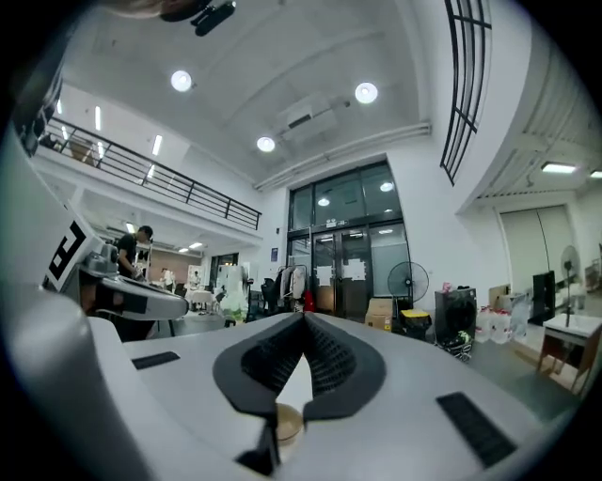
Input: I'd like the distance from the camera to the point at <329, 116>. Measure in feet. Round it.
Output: 11 feet
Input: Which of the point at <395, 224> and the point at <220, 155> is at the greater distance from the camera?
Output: the point at <220, 155>
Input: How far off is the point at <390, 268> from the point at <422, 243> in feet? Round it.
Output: 3 feet
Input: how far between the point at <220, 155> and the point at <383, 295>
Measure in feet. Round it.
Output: 23 feet
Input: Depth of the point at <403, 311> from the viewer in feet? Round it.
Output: 7 feet
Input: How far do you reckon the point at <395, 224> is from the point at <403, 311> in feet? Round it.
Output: 7 feet
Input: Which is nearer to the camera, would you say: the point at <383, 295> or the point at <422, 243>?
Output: the point at <422, 243>
